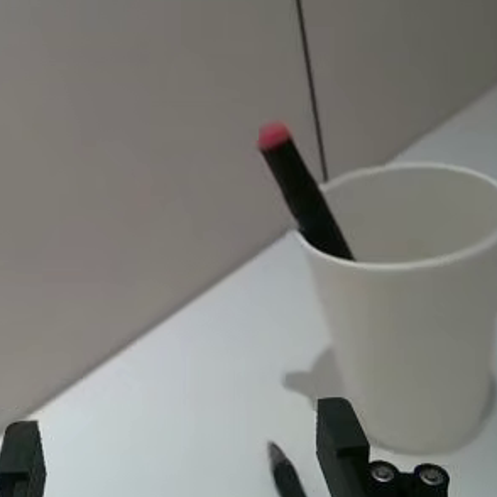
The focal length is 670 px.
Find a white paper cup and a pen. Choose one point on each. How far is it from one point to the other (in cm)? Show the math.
White paper cup: at (411, 310), depth ≈ 25.7 cm
Pen: at (316, 225), depth ≈ 28.0 cm
Difference in the image plane ≈ 4.5 cm
Depth difference = 28.0 − 25.7 = 2.3 cm
Total distance = √(difference in the image plane² + depth difference²) = √(4.5² + 2.3²) = 5.1 cm
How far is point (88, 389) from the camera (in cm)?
39.7
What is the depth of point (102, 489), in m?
0.331
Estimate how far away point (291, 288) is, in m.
0.444
